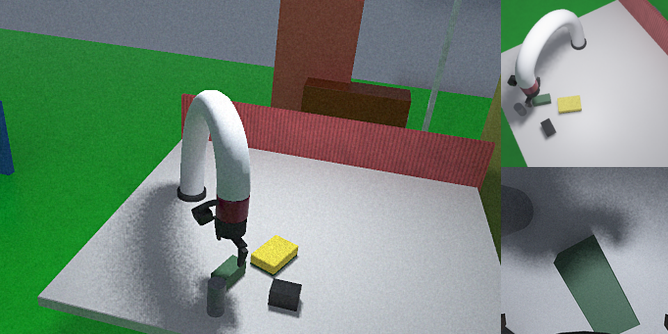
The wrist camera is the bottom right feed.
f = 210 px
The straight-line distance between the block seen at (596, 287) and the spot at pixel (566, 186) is 9.9 cm.
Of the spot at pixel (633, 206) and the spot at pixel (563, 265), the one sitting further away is the spot at pixel (633, 206).
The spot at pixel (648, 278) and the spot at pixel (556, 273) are 9.8 cm apart.
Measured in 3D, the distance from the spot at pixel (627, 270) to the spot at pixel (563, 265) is 7.7 cm.
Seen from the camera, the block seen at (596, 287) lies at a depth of 18.0 cm.
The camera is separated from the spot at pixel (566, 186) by 19.9 cm.
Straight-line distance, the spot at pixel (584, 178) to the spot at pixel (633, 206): 5.4 cm.
